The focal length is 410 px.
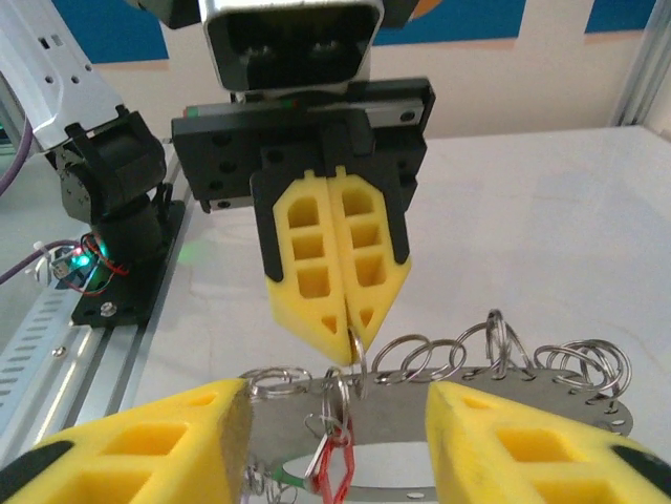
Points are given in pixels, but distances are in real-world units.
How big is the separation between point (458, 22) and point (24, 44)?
555 mm

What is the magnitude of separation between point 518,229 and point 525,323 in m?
0.145

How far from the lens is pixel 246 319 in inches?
14.69

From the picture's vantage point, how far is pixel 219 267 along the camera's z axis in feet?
1.415

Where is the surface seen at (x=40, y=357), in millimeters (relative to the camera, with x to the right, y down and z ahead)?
(-250, 90, 348)

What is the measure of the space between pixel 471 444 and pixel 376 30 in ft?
0.347

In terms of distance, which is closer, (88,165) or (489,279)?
(88,165)

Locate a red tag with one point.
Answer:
[333, 470]

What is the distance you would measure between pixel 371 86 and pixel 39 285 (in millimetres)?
422

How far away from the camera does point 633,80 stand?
2.260 feet

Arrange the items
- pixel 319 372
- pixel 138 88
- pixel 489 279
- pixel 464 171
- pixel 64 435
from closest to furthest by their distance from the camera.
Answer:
pixel 64 435
pixel 319 372
pixel 489 279
pixel 464 171
pixel 138 88

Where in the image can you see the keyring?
(501, 345)

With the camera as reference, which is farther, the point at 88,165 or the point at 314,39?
the point at 88,165

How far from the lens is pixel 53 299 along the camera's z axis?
40.2 cm

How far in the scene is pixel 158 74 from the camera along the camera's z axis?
0.623m

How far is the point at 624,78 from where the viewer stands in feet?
2.278

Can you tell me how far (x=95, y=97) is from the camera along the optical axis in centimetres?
33.7

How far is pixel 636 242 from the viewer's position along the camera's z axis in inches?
17.32

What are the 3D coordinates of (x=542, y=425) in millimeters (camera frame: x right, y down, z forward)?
(35, 29, 69)
